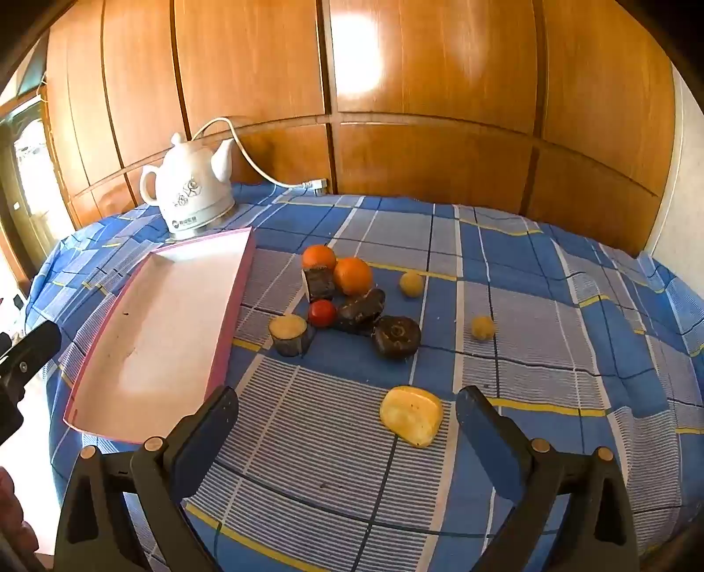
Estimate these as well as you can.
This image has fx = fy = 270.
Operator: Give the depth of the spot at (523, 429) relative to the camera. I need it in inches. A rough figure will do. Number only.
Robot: 7
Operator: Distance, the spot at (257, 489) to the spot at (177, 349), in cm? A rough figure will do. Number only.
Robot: 17
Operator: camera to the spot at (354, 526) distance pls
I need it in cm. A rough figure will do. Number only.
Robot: 13
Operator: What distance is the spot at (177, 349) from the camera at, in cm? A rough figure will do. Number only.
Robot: 24
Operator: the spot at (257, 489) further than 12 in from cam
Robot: No
